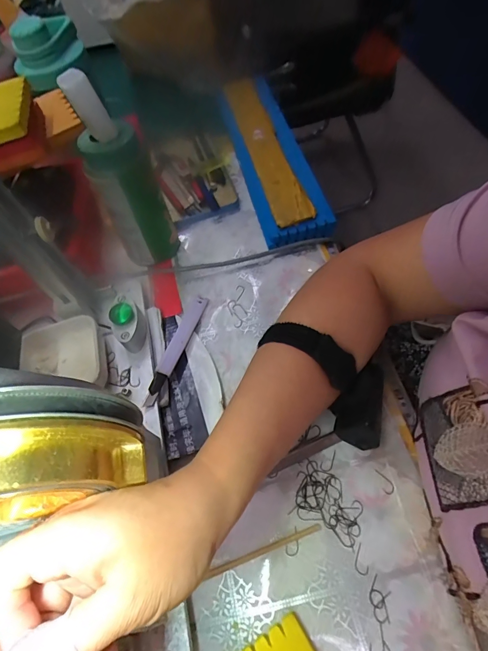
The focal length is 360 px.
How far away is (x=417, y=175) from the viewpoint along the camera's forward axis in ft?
3.691

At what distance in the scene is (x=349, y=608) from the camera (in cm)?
25.7

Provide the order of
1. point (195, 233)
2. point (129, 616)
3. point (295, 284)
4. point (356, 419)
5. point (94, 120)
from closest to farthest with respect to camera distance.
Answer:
1. point (129, 616)
2. point (356, 419)
3. point (94, 120)
4. point (295, 284)
5. point (195, 233)

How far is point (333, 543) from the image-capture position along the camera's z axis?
27.8 centimetres

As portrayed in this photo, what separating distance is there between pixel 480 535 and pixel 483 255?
17.4 cm

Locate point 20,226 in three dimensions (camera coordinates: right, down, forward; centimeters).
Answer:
(-17.3, -7.7, 28.2)

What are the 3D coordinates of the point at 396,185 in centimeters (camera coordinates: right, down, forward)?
(47.8, -44.0, 114.1)

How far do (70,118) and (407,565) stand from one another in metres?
0.486

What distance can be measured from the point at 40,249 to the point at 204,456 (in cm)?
22.0

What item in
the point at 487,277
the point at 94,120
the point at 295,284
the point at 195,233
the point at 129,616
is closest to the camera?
the point at 129,616

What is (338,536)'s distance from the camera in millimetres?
280

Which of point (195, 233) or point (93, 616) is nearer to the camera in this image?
point (93, 616)

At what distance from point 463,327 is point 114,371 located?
301 millimetres

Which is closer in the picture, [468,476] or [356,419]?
[468,476]

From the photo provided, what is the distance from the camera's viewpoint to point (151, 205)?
1.277 feet

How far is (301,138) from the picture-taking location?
1262 mm

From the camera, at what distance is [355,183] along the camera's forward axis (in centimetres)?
112.8

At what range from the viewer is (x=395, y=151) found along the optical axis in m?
1.021

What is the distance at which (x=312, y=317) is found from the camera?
0.898ft

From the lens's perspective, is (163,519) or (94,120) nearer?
(163,519)

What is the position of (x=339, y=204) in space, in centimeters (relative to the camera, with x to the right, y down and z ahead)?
(31.6, -39.8, 120.1)

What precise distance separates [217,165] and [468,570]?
49.5 cm
